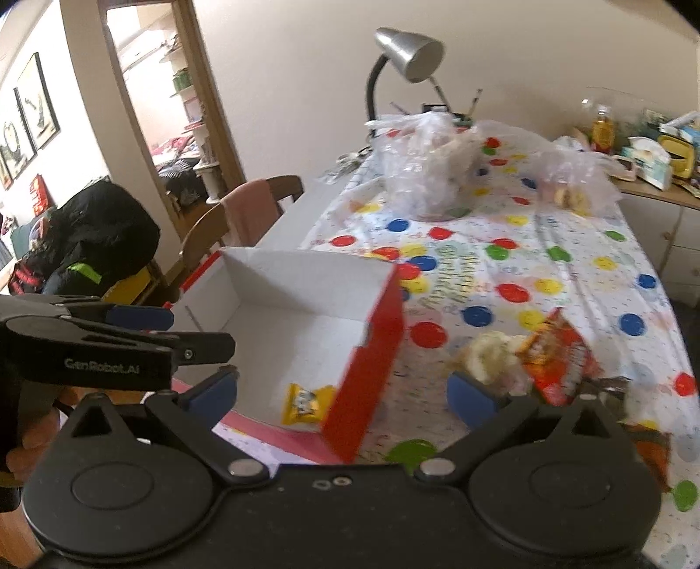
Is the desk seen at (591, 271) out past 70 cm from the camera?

No

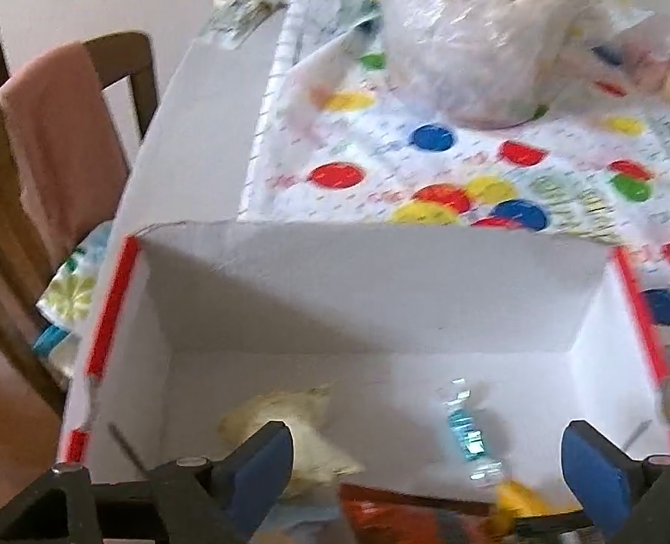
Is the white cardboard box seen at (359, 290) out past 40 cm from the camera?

No

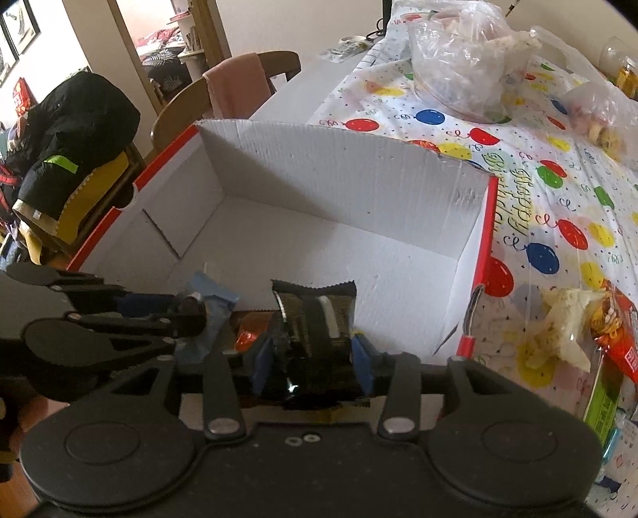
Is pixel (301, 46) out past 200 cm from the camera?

No

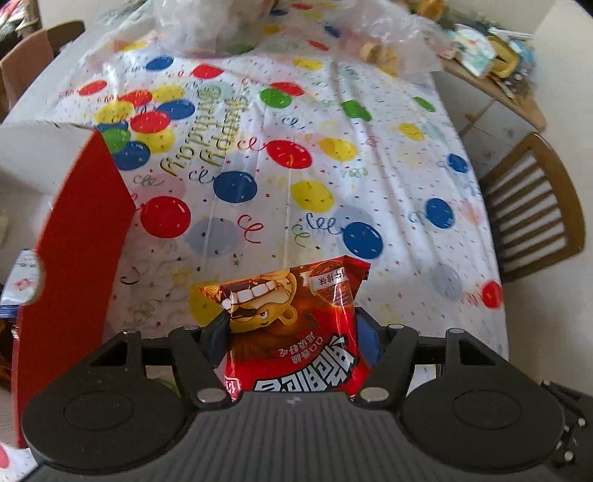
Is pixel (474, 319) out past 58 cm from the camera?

No

